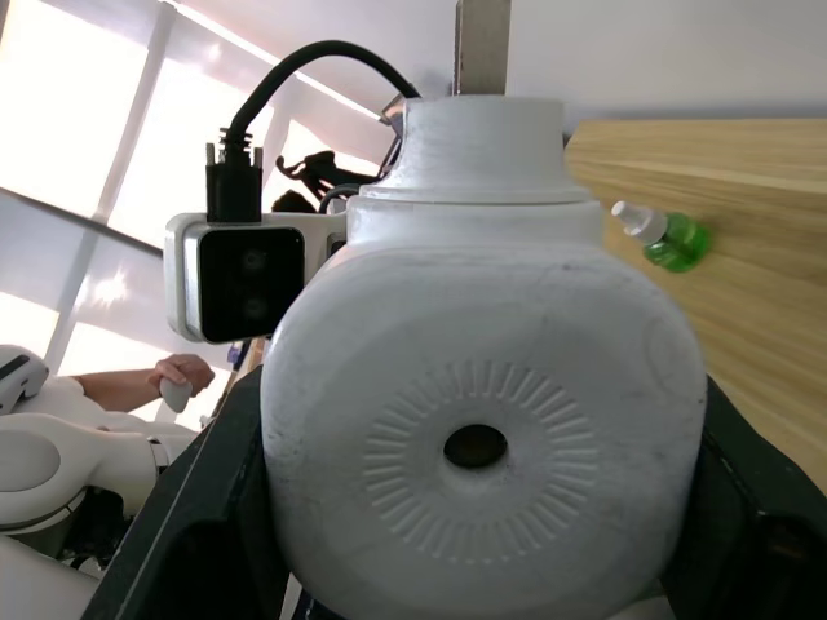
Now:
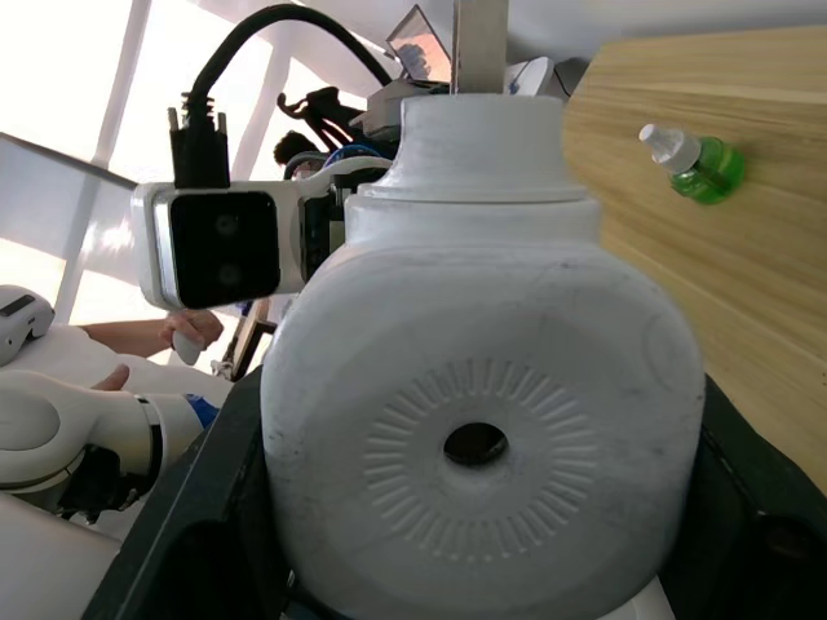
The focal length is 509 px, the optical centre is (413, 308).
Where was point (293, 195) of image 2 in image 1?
moved
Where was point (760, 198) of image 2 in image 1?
[723, 268]
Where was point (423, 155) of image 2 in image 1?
moved
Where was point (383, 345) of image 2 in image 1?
moved
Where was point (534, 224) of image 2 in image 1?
moved
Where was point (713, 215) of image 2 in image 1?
[682, 282]
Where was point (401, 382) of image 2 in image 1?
moved
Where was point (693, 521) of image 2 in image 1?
on the gripper
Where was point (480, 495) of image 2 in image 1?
moved
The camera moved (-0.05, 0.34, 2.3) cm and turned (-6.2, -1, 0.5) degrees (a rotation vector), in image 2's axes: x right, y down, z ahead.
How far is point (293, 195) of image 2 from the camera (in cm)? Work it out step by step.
Match in image 1: it moved, so can't triangulate
Estimated depth ~ 21.7 cm
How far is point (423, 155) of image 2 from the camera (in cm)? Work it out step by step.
Match in image 1: it moved, so can't triangulate
Estimated depth ~ 6.7 cm
